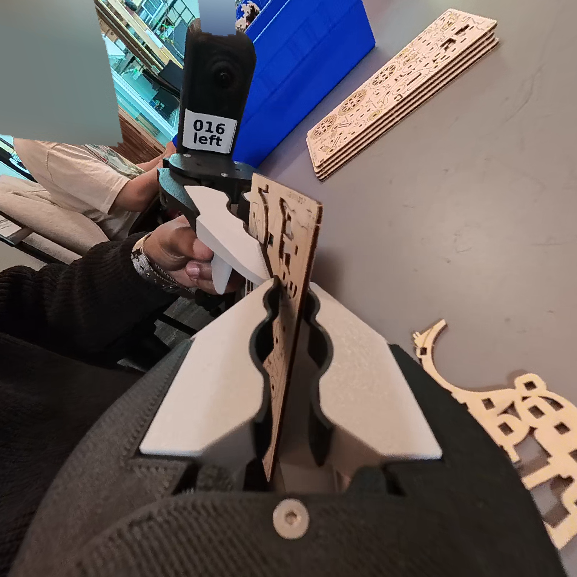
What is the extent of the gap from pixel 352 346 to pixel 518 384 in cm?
7.4

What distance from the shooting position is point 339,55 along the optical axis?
401 mm

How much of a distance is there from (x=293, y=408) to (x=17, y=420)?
22.1cm

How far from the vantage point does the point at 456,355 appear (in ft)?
0.45

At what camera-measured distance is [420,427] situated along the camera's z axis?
6.6 cm

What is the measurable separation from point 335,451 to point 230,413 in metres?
0.03

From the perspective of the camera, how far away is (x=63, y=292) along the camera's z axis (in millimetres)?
341

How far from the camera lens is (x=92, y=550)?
0.04m

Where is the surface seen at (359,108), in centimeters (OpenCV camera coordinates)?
(7.2, -17.4, 31.3)

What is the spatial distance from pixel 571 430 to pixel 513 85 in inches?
8.62

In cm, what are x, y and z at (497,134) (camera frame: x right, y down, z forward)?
(13.1, -9.4, 19.5)

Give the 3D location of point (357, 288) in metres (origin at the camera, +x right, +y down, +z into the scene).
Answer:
(0.046, 0.002, 0.199)

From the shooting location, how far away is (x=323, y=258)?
0.24 m

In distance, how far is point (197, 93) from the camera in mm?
224

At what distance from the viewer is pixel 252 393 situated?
75mm

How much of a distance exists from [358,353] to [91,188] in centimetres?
116.5

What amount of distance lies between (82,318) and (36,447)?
15.1 cm

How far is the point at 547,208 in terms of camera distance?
14.7 cm
